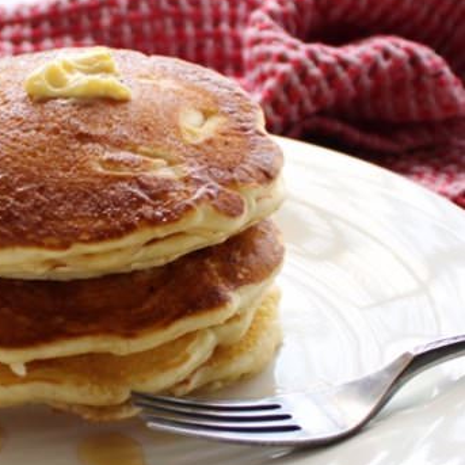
The top pancake located at (68, 168) lies at roughly 483 millimetres from the camera.
